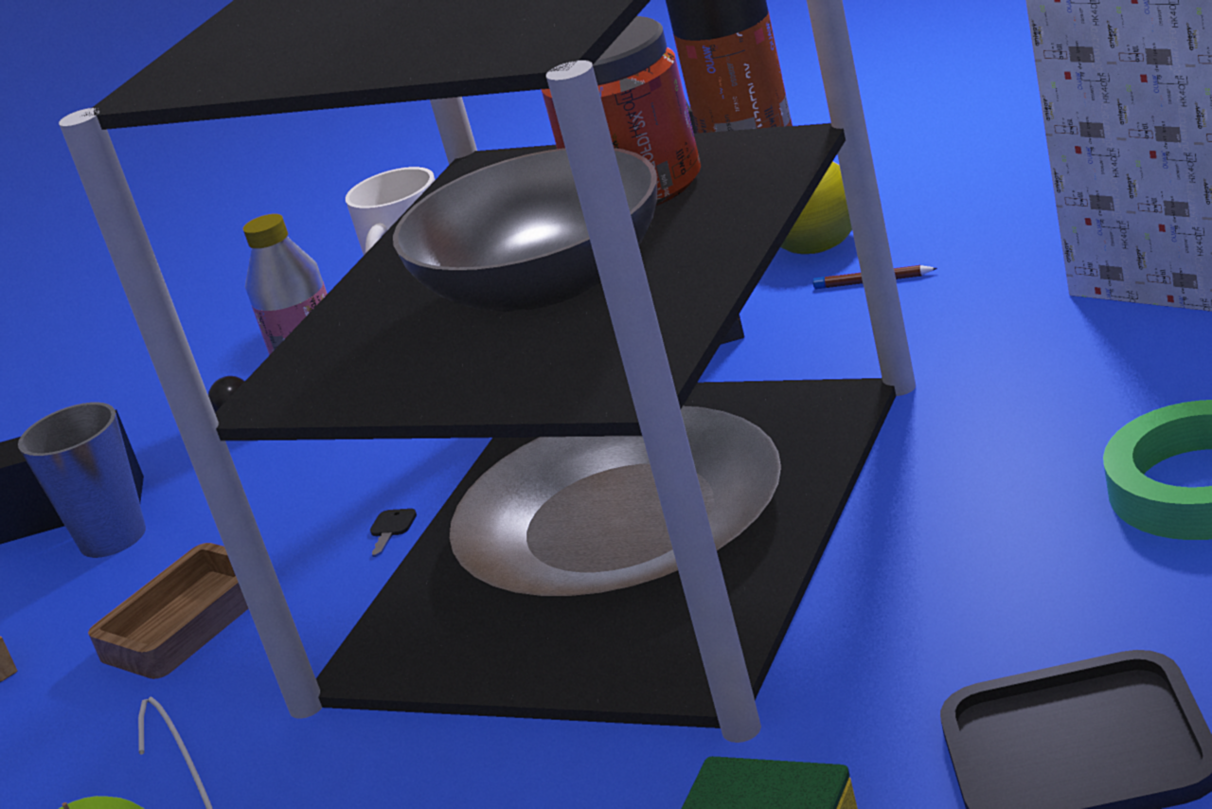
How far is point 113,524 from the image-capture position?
55.10 inches

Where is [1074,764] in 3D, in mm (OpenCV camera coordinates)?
(225, 173, 994)

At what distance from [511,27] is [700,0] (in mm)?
604

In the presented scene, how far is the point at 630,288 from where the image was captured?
94.9 centimetres

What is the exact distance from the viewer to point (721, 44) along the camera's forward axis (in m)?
1.575

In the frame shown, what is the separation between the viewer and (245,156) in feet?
6.746

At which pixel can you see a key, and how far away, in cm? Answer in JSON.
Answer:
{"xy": [391, 527], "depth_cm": 134.7}

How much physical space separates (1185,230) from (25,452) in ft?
2.531

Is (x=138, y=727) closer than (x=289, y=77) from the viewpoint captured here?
No

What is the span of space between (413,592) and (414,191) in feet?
1.575

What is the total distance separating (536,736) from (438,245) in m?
0.284

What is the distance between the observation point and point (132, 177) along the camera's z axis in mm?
2084

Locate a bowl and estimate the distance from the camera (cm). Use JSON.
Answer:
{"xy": [514, 229], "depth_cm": 120.6}

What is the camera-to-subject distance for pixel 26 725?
4.106ft

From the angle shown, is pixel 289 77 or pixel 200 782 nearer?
pixel 289 77

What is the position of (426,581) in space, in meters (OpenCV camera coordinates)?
(-0.110, 0.109, 1.270)

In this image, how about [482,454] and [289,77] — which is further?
[482,454]

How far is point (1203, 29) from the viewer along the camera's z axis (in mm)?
1240

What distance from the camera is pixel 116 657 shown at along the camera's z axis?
1276mm
